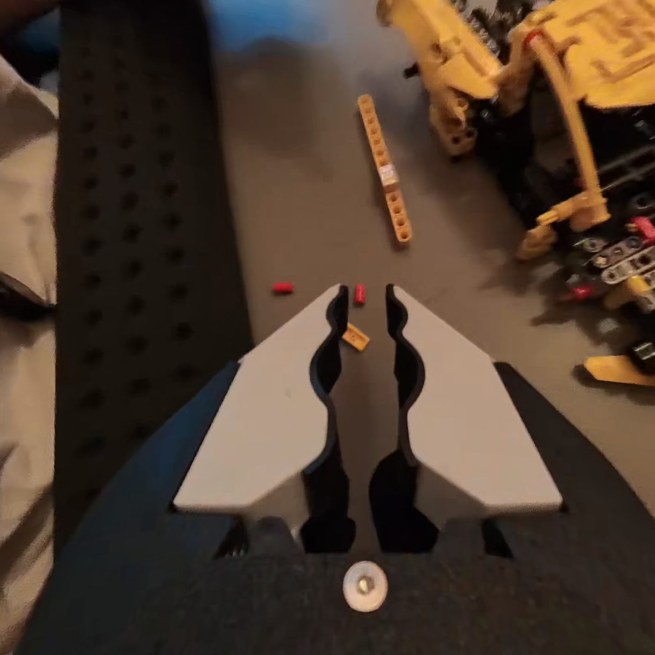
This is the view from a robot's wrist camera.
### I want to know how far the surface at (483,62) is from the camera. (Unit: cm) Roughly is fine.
The surface at (483,62) appears at a camera distance of 17 cm.

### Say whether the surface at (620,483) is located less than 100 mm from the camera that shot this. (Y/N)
Y

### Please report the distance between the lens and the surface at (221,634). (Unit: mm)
From where the picture was taken, the surface at (221,634) is about 47 mm away.

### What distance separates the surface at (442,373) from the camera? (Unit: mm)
Relative to the camera, the surface at (442,373) sits at a depth of 88 mm.

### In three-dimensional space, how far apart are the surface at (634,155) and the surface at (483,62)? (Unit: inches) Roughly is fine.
Between the surface at (634,155) and the surface at (483,62), the distance is 3 in.

